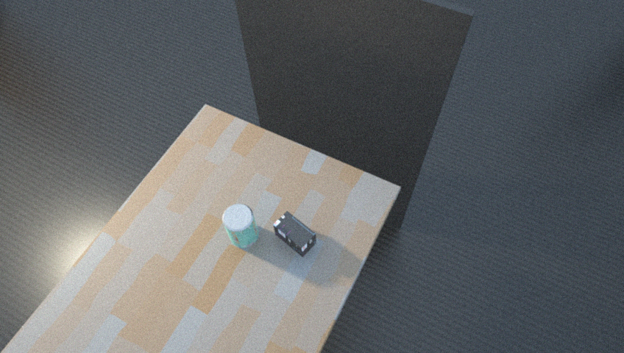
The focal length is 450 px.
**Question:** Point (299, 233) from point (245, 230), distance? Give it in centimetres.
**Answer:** About 13 cm.

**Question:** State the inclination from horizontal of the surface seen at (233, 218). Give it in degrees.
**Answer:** About 0 deg.

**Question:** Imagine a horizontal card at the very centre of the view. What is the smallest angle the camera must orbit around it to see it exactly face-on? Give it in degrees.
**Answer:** About 31 deg.

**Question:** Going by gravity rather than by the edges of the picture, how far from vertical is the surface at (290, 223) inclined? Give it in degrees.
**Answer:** About 90 deg.

